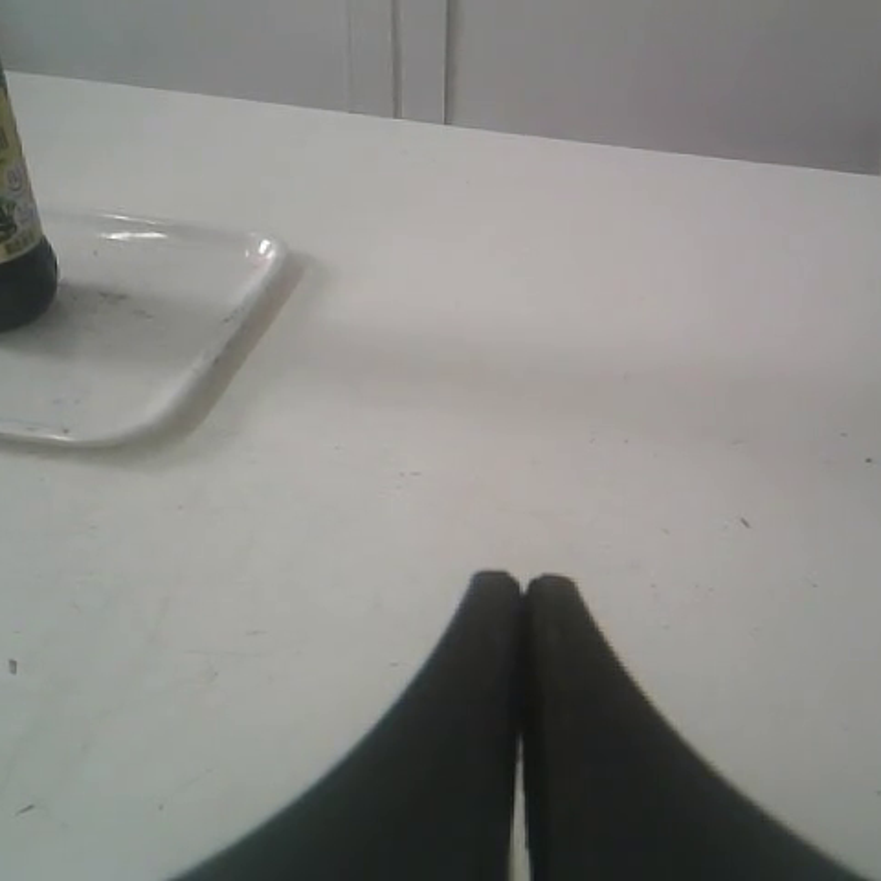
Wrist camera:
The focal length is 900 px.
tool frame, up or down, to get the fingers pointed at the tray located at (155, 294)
Down
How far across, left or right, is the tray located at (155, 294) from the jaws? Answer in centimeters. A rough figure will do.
18 centimeters to the left
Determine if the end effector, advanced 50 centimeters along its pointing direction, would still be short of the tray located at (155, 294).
No
